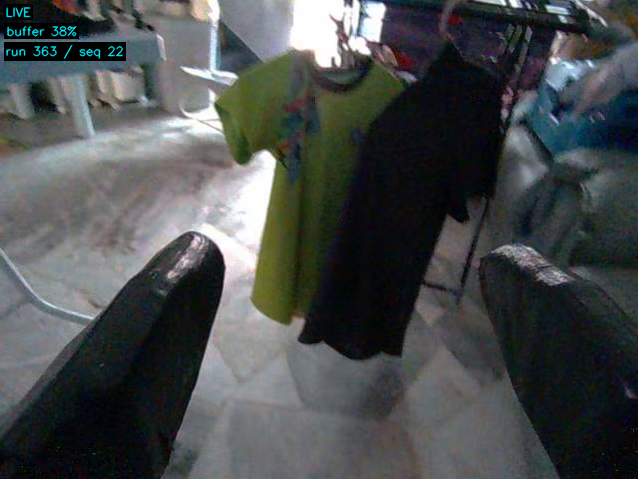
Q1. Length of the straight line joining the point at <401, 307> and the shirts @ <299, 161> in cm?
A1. ~38.5 centimeters

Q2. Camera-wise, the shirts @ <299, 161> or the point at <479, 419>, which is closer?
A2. the shirts @ <299, 161>

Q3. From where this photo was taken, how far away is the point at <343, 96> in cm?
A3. ~67.0 centimeters

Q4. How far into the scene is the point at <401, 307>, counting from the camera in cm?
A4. ~86.1 centimeters

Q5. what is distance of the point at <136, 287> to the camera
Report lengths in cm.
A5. ~7.6 centimeters

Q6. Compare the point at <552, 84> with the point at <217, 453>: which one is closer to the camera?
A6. the point at <217, 453>

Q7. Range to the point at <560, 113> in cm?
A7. ~104.3 centimeters

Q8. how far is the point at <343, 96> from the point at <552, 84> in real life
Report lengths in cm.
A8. ~79.9 centimeters

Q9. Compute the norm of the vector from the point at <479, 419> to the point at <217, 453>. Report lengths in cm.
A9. ~60.0 centimeters

